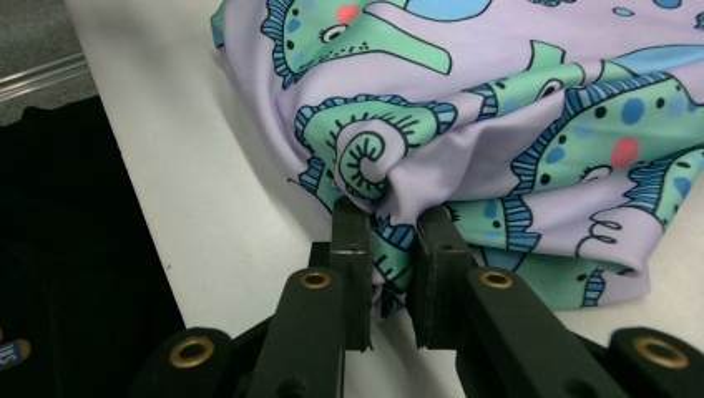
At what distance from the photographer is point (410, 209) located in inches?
3.26

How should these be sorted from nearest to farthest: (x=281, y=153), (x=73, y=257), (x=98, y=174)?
(x=281, y=153)
(x=73, y=257)
(x=98, y=174)

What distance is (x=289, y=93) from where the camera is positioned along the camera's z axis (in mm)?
106

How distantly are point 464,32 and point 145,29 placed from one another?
0.495 ft

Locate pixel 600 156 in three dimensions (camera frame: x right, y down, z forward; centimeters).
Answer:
(7.0, -1.2, 10.0)

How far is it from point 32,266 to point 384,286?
182 mm

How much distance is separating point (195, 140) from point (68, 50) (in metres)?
1.295

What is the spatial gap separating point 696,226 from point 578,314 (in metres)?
0.086

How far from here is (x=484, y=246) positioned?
0.097 metres

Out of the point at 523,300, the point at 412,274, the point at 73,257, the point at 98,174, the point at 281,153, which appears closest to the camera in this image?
the point at 523,300

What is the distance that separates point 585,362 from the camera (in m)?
0.049

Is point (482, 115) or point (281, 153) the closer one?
point (482, 115)

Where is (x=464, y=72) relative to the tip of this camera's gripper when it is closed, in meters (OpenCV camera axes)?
(0.028, -0.047, 0.004)

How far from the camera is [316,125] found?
9.2 centimetres

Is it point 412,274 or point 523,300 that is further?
point 412,274

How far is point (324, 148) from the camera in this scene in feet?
0.299

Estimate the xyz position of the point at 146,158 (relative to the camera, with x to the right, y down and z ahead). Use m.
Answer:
(-0.079, -0.016, 0.139)

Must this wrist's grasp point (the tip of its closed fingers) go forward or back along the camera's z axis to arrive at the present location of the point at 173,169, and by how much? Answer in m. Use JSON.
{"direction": "forward", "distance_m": 0.025}

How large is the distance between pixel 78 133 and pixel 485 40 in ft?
0.802

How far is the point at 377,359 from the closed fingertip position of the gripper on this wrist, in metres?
0.049

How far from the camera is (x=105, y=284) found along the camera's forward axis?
172 millimetres

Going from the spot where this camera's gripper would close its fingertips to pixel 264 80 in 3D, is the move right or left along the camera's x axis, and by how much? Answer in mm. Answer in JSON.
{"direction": "left", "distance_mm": 38}

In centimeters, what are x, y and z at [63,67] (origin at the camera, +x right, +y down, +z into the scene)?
(-83.5, -38.2, 103.9)

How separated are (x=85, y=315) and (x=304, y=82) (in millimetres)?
153

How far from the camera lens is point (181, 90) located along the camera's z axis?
0.518 feet

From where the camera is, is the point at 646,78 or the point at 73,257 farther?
the point at 73,257

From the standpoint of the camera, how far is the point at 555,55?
0.414ft
